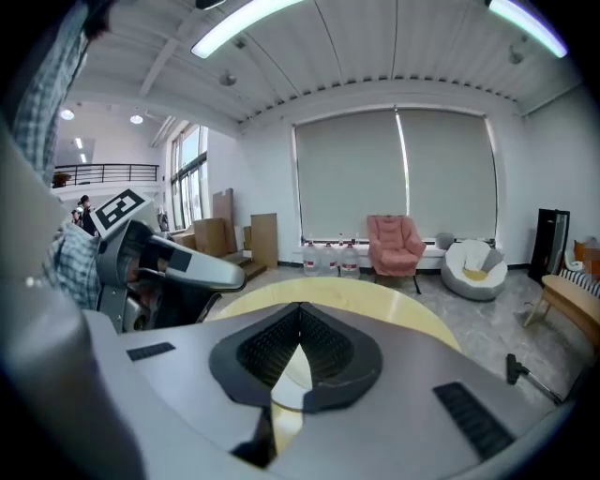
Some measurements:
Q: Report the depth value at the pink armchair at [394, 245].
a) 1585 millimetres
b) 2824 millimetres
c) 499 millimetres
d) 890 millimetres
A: a
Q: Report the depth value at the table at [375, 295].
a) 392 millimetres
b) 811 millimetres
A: a
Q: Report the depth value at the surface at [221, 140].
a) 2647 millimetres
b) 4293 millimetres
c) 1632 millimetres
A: a
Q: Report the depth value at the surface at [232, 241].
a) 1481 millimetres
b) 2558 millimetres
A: b
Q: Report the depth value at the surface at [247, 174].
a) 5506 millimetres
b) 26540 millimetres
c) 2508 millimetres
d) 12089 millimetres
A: c
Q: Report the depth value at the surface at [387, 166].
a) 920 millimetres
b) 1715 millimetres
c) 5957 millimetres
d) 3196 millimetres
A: b
